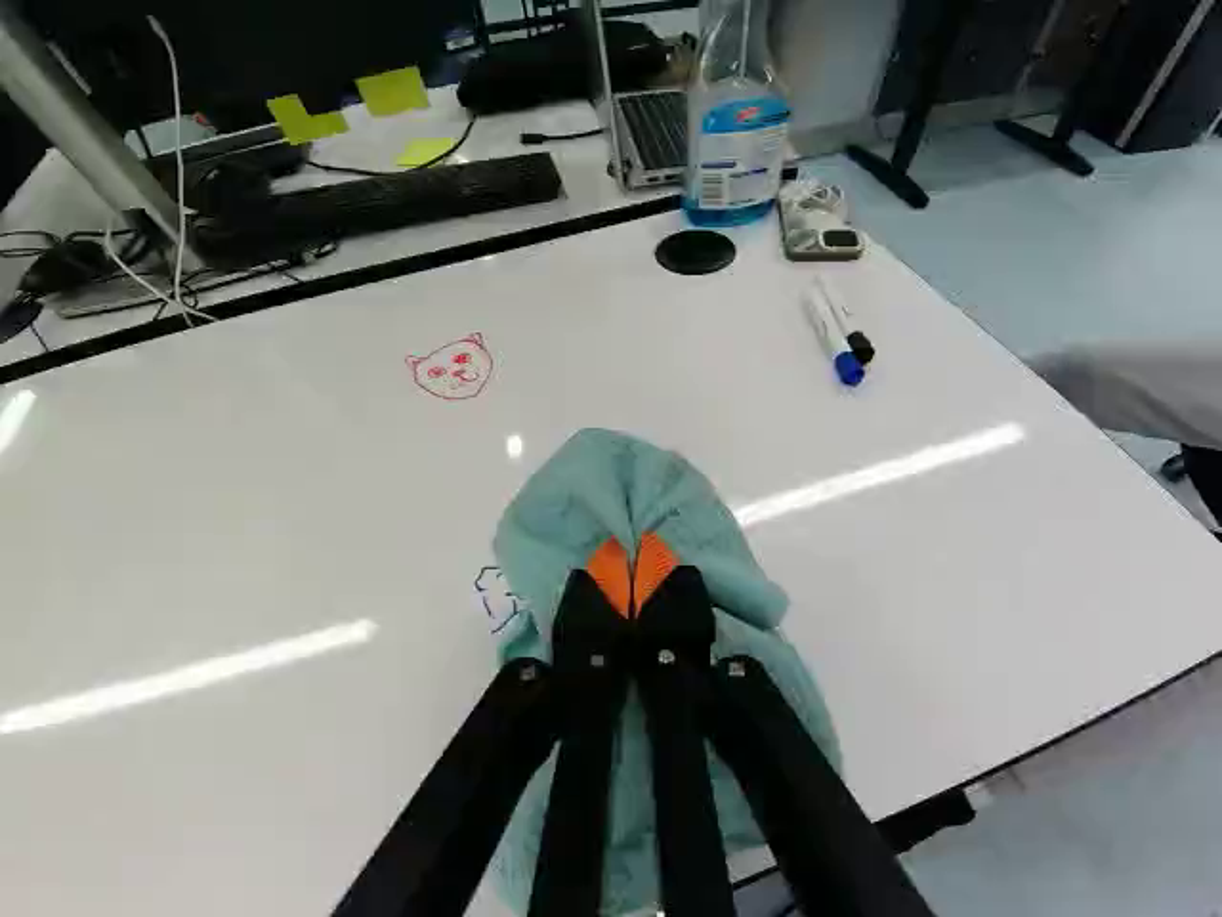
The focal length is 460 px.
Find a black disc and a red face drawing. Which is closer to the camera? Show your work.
Black disc: at (695, 253), depth ≈ 50.9 cm
Red face drawing: at (451, 365), depth ≈ 43.6 cm
Comparison: 43.6 < 50.9
Closer: red face drawing
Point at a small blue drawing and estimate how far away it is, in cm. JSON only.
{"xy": [495, 597], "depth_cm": 30.3}
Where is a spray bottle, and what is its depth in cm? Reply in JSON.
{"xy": [737, 115], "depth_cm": 44.8}
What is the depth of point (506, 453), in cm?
37.0
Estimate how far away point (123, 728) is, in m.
0.265
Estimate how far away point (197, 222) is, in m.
0.550
